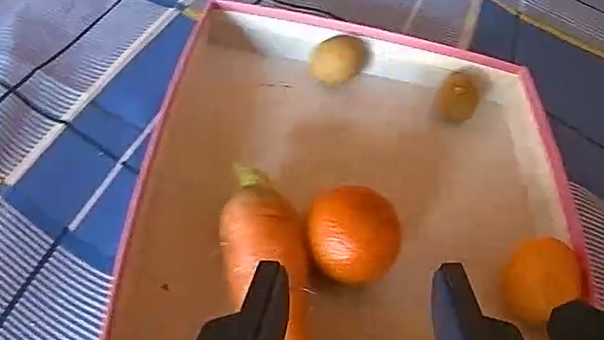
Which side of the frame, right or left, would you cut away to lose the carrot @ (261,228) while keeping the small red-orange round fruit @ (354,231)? Left
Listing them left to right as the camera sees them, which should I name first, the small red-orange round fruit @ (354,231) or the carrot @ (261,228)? The carrot
